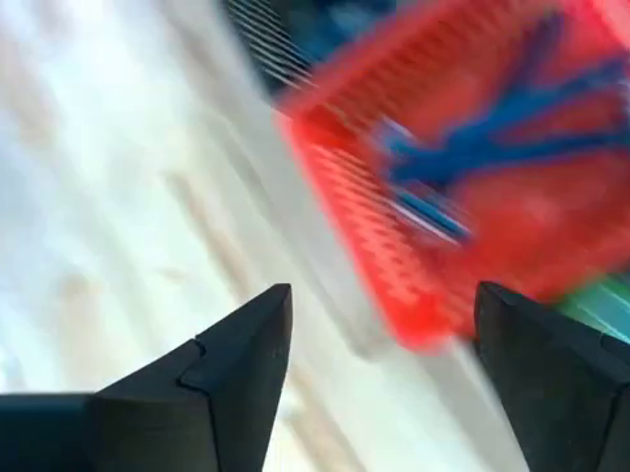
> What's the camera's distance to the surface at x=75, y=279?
29.9 cm
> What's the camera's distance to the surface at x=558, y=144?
17.8 cm
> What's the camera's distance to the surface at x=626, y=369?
5.9 cm
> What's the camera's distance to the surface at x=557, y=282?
14.0 cm
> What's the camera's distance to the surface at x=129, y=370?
28.1 cm
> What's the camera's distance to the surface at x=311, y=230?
23.5 cm
